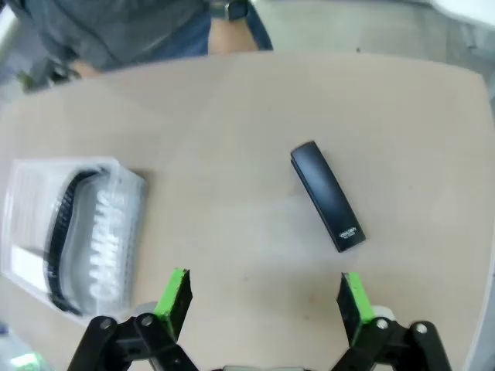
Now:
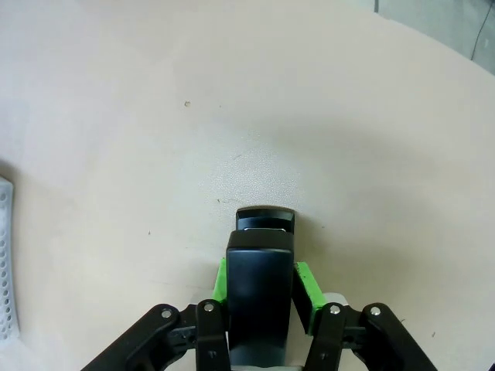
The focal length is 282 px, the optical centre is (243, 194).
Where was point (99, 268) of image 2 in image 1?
[233, 214]
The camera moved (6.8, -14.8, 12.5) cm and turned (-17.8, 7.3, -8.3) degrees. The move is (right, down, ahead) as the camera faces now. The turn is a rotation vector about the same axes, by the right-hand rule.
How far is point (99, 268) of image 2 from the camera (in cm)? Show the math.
In image 1: (233, 214)
Lens distortion: too large to triangulate
Depth ≈ 20.7 cm
